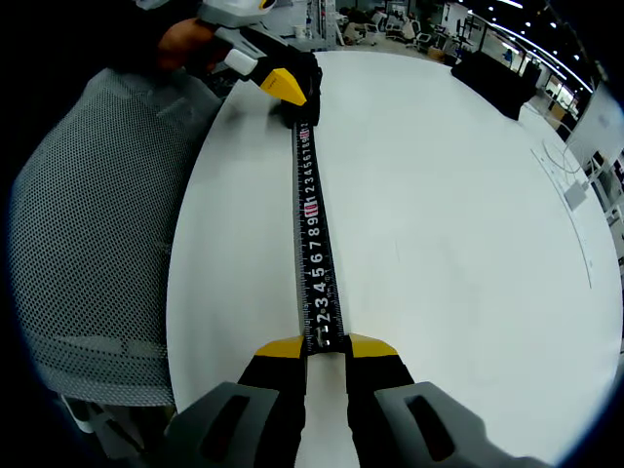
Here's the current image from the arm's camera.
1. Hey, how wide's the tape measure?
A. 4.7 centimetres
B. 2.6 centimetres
B
